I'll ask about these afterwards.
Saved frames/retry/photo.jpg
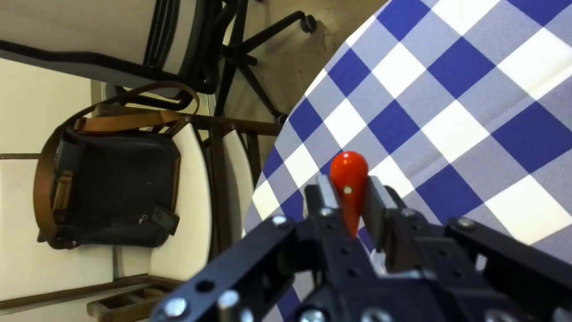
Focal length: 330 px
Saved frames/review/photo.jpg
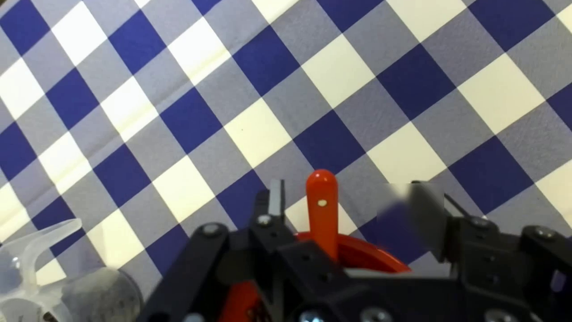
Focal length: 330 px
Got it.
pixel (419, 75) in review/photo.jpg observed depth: 24.7 cm
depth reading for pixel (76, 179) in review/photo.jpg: 30.1 cm
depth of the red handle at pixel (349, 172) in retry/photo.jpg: 16.2 cm
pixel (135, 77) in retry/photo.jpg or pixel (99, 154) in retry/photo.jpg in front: Pixel (99, 154) in retry/photo.jpg
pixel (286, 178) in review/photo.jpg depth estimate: 26.6 cm
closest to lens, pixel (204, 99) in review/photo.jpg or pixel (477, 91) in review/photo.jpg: Pixel (477, 91) in review/photo.jpg
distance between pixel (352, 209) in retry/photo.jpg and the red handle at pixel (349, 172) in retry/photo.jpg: 2.0 cm
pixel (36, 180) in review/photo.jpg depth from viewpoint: 30.9 cm
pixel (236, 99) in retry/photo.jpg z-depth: 173.4 cm
